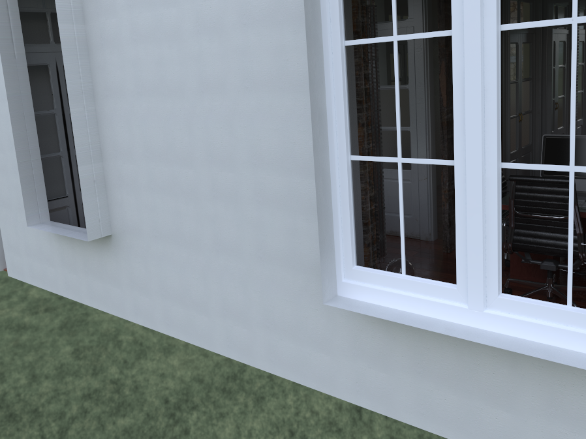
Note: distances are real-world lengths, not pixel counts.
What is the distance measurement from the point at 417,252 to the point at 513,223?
5.26 ft

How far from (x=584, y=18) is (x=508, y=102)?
4685 mm

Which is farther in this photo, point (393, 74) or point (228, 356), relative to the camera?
point (393, 74)

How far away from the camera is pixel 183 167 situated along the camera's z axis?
12.4 ft

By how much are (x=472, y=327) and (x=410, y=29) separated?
151 inches

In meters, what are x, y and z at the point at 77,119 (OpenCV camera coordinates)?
(-1.57, -0.73, 4.17)

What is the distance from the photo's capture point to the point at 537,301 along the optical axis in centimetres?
239

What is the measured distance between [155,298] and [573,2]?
11.0 feet

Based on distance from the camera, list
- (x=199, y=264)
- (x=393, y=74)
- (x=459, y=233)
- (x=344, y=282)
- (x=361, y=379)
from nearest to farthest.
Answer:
(x=459, y=233) → (x=344, y=282) → (x=361, y=379) → (x=199, y=264) → (x=393, y=74)

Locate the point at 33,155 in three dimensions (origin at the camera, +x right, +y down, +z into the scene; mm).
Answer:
(-2218, -546, 4913)

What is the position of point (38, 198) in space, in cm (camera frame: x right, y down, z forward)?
(-220, -18, 500)

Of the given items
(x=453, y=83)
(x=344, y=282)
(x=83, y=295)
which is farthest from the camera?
(x=83, y=295)

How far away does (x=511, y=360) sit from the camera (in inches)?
104

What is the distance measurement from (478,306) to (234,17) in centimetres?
200

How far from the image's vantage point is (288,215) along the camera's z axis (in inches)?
130

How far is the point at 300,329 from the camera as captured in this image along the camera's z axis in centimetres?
345

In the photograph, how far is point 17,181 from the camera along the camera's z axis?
5348 mm

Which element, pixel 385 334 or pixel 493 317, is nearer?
pixel 493 317

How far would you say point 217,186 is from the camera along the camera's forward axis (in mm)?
3615

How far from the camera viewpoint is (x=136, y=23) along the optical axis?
12.3 feet

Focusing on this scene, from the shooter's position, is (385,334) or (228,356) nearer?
(385,334)

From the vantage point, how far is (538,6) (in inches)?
277

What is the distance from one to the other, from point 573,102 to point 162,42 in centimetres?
251
